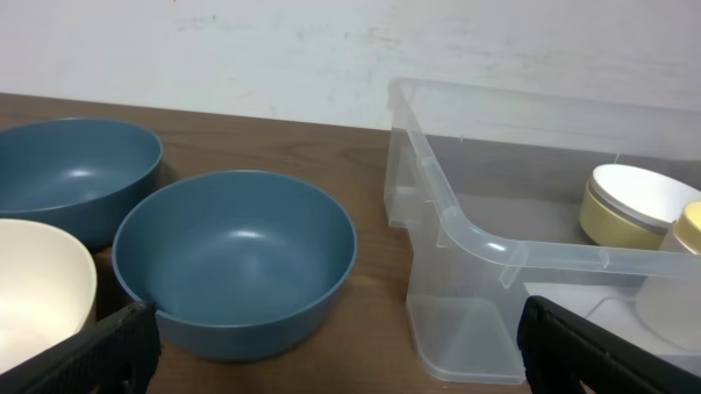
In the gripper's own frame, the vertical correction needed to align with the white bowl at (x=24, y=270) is 0.093 m down.
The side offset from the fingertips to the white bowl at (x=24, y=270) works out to 0.211 m to the left.
